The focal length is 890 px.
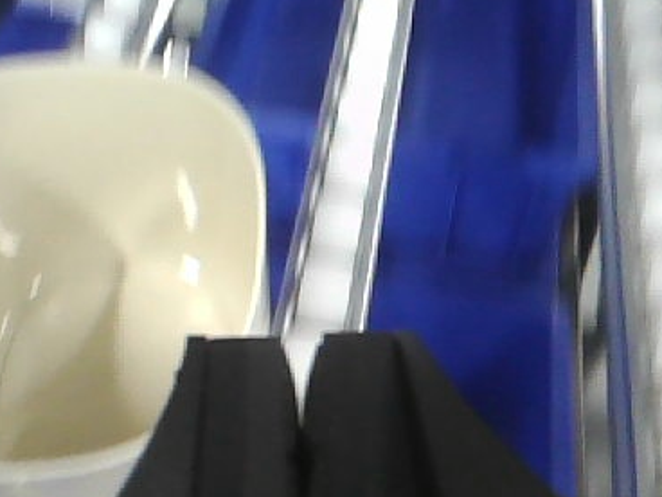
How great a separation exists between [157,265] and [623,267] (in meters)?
0.201

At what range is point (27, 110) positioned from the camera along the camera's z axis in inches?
12.53

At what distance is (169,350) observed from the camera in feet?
1.194

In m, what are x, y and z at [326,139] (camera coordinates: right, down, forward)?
(-0.002, -0.053, 0.432)

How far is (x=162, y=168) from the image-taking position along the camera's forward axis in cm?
34.4

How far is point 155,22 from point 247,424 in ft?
1.444

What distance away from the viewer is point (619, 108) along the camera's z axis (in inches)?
17.68

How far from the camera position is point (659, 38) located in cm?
47.6

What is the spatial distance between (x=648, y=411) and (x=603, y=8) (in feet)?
0.807

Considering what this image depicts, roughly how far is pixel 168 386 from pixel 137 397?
1.3cm

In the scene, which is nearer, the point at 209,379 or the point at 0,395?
the point at 209,379

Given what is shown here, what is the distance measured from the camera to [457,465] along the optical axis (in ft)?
0.290

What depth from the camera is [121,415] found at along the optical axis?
35.6 centimetres

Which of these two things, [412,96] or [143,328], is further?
[412,96]

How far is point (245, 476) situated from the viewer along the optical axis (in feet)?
0.290

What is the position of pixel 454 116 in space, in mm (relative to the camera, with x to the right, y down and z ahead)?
(126, -136, 913)

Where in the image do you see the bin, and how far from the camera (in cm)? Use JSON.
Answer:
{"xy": [33, 276], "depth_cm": 36.5}

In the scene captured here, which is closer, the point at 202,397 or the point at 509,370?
the point at 202,397
